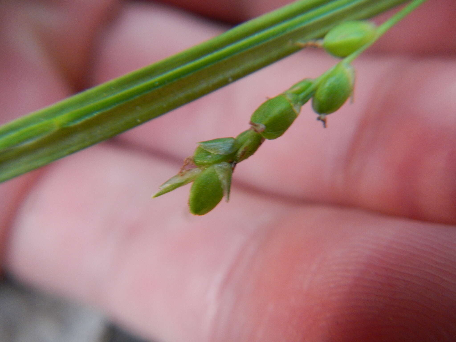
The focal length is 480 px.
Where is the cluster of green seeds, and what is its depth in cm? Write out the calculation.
Pixel: (279, 115)
Edges: (155, 195), (423, 0)
Apparent size = sqrt((423 - 155)**2 + (195 - 0)**2) = 331 px
Actual size ~ 1.8 cm
Distance = focal length * actual size / apparent size = 480 * 1.8 / 331 = 2.6 cm
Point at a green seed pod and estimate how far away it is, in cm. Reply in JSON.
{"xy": [334, 89], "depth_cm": 2.8}
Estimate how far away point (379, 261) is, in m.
0.04
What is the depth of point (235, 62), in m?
0.03
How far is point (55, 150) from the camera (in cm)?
2.8
